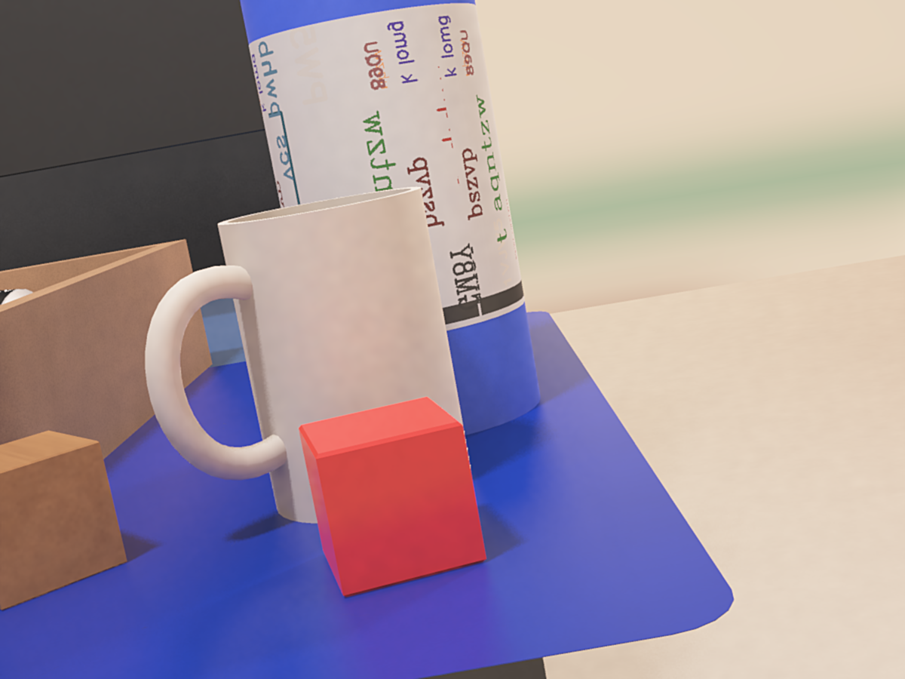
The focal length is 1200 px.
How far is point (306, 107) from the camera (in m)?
0.429
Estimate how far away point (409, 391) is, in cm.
36.6
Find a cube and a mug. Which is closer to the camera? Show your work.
Cube: pixel (392, 494), depth ≈ 30.5 cm
Mug: pixel (311, 330), depth ≈ 35.7 cm
Compare the depths: 30.5 < 35.7
Closer: cube
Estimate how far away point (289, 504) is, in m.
0.378
